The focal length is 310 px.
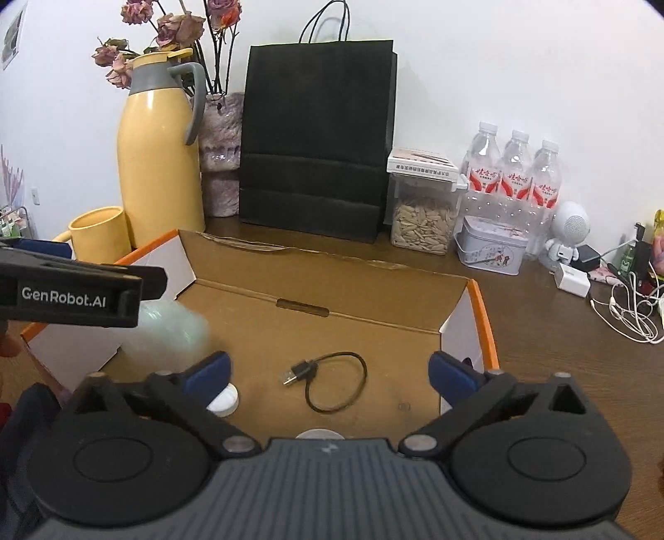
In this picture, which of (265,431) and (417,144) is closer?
(265,431)

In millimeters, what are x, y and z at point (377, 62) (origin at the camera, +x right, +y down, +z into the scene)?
(67, -308, 362)

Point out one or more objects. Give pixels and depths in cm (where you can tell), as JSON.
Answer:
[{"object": "box", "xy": [479, 309], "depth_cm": 22.2}, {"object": "coiled black USB cable", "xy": [332, 386]}, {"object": "white cap", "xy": [224, 401]}]

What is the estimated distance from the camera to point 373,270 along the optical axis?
0.285m

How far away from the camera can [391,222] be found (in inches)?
20.10

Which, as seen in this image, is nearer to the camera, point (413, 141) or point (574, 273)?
point (574, 273)

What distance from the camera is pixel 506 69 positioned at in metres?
0.387

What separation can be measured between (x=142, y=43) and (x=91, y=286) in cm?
83.5

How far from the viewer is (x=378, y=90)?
383mm

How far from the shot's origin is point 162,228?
1.369ft

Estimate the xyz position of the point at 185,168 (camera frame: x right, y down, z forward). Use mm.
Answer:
(-218, -164, 408)

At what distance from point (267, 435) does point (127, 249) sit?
0.362m

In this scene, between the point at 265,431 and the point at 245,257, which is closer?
the point at 265,431

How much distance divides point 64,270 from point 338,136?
42.6 cm

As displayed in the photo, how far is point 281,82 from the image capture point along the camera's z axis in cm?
42.3

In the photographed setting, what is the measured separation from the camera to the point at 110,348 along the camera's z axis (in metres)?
0.231

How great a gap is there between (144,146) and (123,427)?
1.423 feet

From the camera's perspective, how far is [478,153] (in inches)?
17.93
